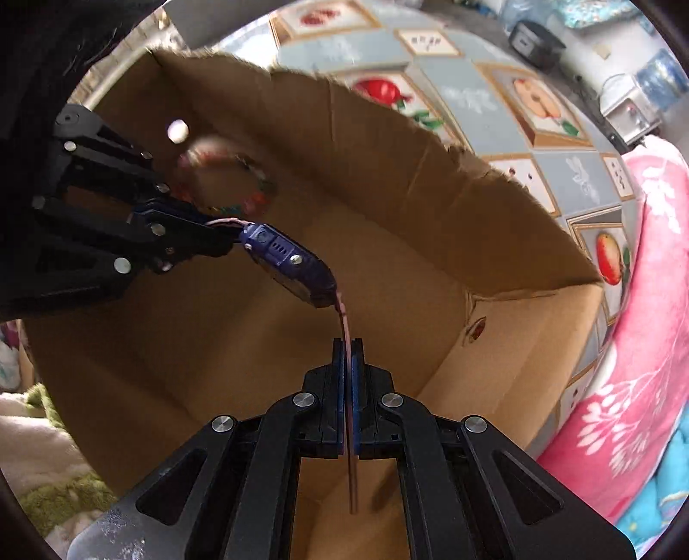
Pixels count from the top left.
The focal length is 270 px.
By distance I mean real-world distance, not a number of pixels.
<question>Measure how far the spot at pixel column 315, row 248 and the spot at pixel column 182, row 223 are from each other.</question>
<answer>Roughly 7.6 centimetres in a straight line.</answer>
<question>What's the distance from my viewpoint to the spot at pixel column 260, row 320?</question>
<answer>The camera is 14.1 centimetres from the spot at pixel column 260, row 320.</answer>
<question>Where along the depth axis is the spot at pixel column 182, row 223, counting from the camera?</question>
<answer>8.8 centimetres or so.</answer>
